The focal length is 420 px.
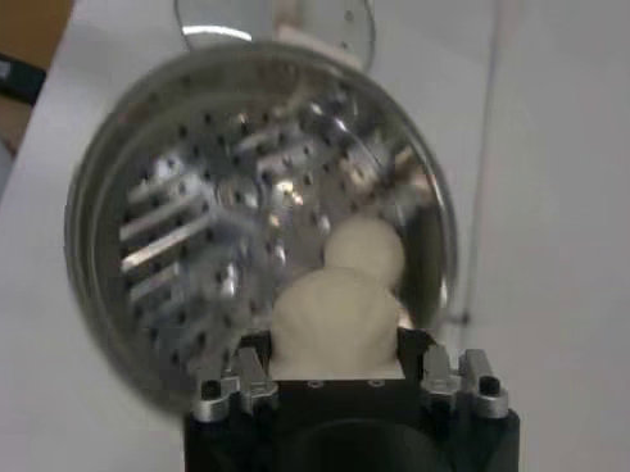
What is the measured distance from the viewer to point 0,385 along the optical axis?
0.41m

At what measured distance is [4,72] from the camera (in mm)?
1077

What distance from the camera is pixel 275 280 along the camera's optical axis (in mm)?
372

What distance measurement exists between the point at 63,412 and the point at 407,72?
24.58 inches

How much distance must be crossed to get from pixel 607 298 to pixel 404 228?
0.24 metres

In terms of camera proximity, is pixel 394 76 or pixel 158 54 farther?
pixel 394 76

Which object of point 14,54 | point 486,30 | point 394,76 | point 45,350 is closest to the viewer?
point 45,350

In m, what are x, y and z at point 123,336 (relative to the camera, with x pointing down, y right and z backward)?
(0.076, -0.144, -0.315)

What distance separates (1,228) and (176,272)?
0.777 feet

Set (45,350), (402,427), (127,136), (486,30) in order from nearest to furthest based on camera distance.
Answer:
(402,427) < (127,136) < (45,350) < (486,30)

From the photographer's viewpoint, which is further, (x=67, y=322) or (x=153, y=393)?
(x=67, y=322)

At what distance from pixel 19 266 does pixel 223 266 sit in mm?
243

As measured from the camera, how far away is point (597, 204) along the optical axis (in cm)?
47.4

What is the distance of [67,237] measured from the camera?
0.858 ft

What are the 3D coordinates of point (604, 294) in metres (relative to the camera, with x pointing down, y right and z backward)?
(0.062, 0.306, -0.440)

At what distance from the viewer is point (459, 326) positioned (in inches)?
23.45

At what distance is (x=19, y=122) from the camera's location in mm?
1099

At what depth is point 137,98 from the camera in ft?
0.96

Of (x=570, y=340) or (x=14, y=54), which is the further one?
(x=14, y=54)

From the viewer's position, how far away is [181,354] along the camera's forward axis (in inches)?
13.21

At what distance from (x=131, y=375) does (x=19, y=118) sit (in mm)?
1114

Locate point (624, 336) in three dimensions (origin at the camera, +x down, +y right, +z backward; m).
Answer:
(0.100, 0.306, -0.412)

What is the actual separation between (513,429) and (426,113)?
569 millimetres
